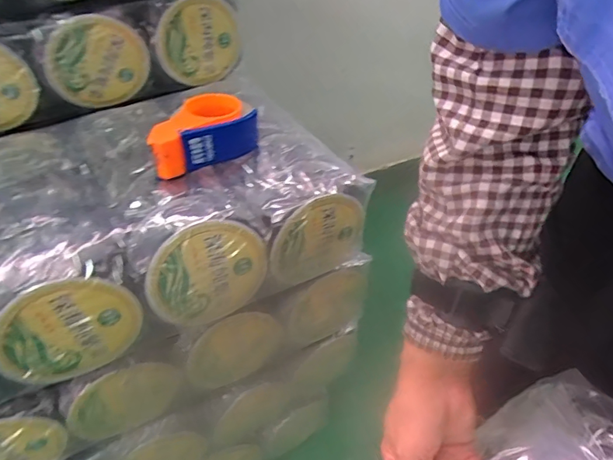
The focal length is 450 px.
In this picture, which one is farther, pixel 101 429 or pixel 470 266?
pixel 101 429

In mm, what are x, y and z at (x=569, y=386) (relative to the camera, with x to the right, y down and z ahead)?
(241, 143, 416)

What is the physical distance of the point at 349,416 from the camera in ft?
3.361

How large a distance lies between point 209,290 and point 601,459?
1.439ft

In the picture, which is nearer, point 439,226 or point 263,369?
point 439,226

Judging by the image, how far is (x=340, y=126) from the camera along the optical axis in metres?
1.571

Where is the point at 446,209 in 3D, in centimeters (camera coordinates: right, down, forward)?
(10.3, -1.5, 33.3)

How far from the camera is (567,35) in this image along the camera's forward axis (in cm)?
20.9

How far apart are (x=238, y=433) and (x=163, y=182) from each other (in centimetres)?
51.5

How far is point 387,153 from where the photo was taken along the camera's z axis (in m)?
1.790

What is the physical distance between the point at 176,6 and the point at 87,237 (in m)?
0.439

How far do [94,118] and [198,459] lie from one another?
623mm

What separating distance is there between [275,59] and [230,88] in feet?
1.217

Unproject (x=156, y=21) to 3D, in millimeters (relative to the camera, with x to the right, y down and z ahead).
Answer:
(-258, -358, 779)

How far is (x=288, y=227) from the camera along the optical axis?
58.9 cm

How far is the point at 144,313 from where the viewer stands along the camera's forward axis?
562 mm

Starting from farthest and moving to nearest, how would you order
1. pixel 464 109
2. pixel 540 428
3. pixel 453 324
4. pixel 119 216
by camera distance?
pixel 119 216 > pixel 540 428 > pixel 453 324 > pixel 464 109

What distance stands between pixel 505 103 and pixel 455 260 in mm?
113

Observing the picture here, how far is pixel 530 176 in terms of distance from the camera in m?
0.302

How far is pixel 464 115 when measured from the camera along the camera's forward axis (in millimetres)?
302

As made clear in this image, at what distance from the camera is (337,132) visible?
1.560 meters

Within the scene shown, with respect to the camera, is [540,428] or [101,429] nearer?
[540,428]

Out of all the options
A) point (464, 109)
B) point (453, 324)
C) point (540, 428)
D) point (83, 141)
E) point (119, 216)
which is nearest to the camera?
point (464, 109)
